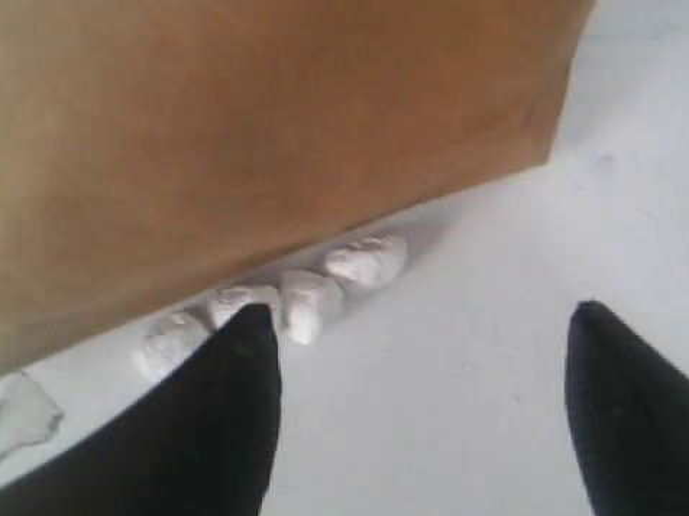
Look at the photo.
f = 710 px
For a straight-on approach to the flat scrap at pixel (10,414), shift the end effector 12 cm left and 7 cm down.
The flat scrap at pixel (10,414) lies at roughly 21 cm from the camera.
